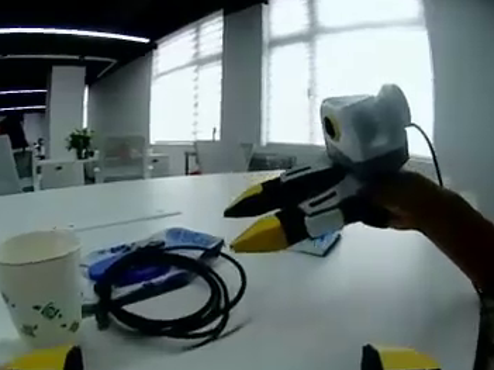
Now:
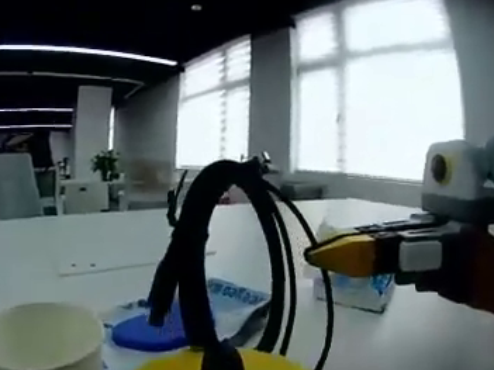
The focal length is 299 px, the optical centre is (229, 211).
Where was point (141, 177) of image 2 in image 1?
[115, 154]
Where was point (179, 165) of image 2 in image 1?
[153, 141]
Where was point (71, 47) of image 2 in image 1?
[44, 28]
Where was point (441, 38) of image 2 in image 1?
[414, 17]
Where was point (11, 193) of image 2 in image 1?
out of view
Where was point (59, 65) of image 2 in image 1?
[33, 47]
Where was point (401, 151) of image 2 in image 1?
hidden
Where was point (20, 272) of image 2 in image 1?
[7, 236]
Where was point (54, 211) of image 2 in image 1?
[32, 189]
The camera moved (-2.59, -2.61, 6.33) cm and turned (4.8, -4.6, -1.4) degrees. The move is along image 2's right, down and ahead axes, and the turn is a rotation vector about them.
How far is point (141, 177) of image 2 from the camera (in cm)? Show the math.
Match in image 1: (115, 154)
Lens distortion: too large to triangulate
Depth by eye ≈ 274.4 cm
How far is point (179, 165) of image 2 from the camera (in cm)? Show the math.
Match in image 1: (153, 141)
Lens distortion: small
Corrected for the turn = (153, 141) rotated by (-4.8, 4.6, 1.4) degrees = (180, 166)
Shift in x = 180 - 179 = 1 px, too small to triangulate
Depth by eye ≈ 492.9 cm
